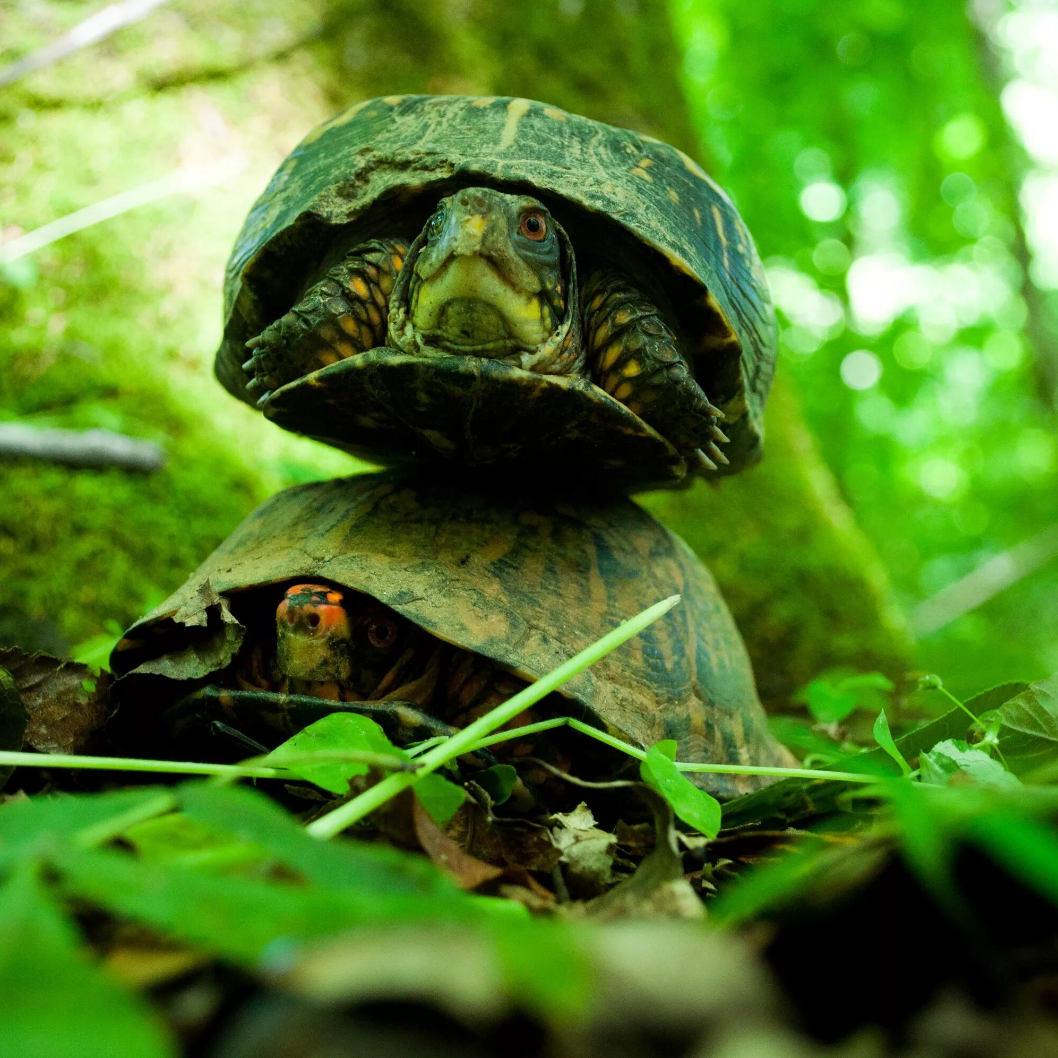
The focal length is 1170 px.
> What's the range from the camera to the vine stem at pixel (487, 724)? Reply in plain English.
That's 7.9 in.
